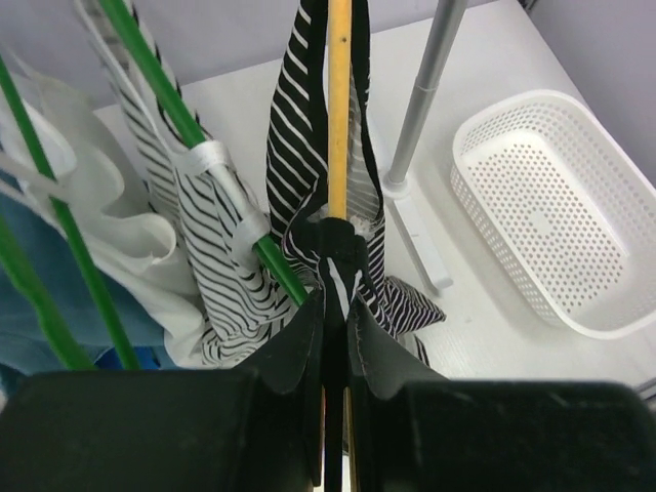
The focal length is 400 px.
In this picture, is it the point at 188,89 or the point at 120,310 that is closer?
the point at 120,310

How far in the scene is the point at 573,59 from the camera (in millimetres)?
761

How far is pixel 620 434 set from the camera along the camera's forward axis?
0.030m

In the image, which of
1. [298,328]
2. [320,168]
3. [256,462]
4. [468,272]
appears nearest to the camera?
[256,462]

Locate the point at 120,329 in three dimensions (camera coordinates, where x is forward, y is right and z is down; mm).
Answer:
(215, -115, 45)

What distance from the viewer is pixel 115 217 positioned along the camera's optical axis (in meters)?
0.305

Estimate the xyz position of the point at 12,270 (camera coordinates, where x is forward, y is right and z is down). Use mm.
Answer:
(153, -124, 9)

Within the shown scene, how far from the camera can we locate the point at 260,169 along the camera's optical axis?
0.635m

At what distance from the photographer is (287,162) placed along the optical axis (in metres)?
0.161

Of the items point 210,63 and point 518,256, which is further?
point 210,63

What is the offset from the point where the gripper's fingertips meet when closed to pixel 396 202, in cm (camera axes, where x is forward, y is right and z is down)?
(46.1, 9.5, -8.7)

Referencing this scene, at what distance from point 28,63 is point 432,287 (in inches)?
25.64

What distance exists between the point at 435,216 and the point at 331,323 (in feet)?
1.770

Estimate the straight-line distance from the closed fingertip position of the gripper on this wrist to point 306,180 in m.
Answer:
0.049

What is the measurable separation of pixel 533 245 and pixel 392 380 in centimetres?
62.6

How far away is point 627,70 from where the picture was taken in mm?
674

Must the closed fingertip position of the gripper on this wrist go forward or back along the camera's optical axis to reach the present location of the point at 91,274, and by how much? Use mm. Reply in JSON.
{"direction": "forward", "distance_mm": 73}

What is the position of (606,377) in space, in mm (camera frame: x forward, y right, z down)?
(567, 391, 188)

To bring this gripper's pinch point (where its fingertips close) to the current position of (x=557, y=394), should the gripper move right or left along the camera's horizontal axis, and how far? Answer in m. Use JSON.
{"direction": "right", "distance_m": 0.017}

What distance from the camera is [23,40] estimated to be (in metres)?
0.523

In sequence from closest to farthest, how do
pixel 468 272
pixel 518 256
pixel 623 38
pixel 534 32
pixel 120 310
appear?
pixel 120 310, pixel 518 256, pixel 468 272, pixel 623 38, pixel 534 32

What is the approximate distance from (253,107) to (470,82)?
1.274 ft

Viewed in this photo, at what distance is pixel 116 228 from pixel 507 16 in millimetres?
815

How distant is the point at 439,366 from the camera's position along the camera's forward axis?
0.558 metres

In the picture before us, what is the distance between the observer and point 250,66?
70.2 centimetres

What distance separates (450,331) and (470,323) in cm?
3.4
